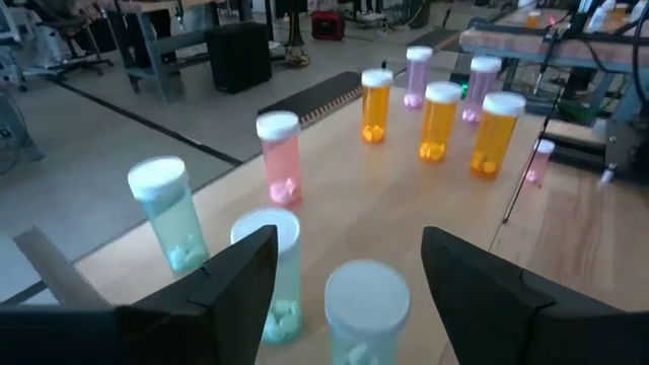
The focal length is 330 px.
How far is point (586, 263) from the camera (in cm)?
37.5
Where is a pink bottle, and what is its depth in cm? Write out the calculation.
Location: (278, 123)
Edges: (263, 159), (298, 158)
Size in the image = √((298 − 263)² + (159 − 158)²) = 35 px
Physical size ≈ 2.3 cm
Depth = focal length × physical size ÷ size in the image = 330 × 2.3 ÷ 35 = 21.7 cm
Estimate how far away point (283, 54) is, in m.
3.88
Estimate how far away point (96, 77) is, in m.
3.53
